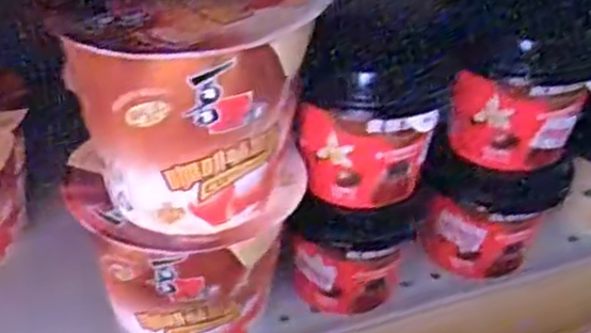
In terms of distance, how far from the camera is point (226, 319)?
0.338 m

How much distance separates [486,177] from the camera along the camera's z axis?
1.273 feet

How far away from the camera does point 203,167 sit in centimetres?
28.4

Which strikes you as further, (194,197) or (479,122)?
(479,122)

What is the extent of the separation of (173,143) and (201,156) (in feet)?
0.037

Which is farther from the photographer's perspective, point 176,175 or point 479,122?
point 479,122

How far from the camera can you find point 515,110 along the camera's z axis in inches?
14.33

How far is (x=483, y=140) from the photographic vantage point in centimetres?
37.4

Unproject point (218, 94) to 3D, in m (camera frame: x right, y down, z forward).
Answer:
(-0.026, -0.024, 0.263)

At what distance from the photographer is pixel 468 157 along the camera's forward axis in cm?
38.0

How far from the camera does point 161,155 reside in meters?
0.280

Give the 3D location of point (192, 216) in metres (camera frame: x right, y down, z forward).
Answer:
(-0.040, 0.019, 0.297)

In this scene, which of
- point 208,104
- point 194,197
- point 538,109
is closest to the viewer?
point 208,104

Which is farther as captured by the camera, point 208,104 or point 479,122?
point 479,122

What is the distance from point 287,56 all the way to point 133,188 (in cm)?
7.8

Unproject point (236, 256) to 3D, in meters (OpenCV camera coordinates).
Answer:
(-0.024, 0.036, 0.311)

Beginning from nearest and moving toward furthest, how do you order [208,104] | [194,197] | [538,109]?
[208,104] → [194,197] → [538,109]

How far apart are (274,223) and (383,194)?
5.0 cm

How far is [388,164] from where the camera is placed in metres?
0.338

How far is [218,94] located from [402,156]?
0.106 metres

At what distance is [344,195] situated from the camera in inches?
13.74

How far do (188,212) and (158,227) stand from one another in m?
0.017

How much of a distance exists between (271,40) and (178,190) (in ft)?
0.222
